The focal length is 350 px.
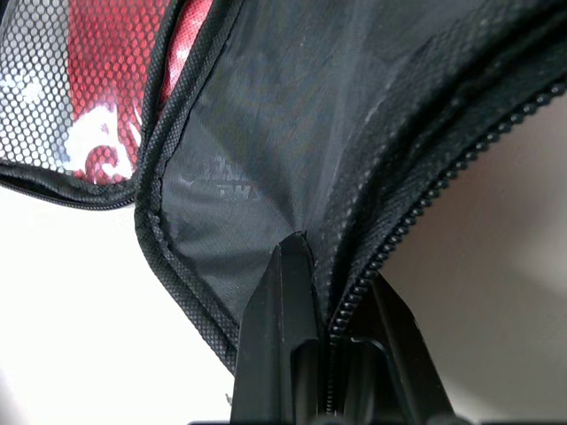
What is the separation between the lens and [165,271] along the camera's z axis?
0.400ft

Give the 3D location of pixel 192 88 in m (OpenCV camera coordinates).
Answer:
(-0.031, -0.045, 0.124)

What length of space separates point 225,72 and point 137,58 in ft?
0.130

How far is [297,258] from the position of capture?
0.077 meters

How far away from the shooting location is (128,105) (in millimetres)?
136

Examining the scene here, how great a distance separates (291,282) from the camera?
70mm

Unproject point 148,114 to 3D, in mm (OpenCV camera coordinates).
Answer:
(-49, -37, 130)

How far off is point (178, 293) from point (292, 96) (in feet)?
0.243

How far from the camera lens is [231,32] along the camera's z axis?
0.115 meters

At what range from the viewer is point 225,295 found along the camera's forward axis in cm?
11.2

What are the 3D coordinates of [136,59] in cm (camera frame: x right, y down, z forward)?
(-5.4, -5.9, 13.2)

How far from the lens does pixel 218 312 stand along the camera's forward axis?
0.367ft

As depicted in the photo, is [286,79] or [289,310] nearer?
[289,310]

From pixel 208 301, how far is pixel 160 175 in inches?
2.00

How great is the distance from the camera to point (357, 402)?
2.48 inches

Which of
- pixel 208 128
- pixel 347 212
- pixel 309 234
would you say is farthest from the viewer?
pixel 208 128

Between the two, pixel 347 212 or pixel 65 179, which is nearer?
pixel 347 212

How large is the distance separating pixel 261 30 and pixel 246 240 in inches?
2.60

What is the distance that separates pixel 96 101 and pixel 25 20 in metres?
0.060

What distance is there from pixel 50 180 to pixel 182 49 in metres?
0.086

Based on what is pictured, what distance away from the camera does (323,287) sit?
0.066m

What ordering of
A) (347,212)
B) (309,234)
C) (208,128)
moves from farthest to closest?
(208,128) > (309,234) > (347,212)
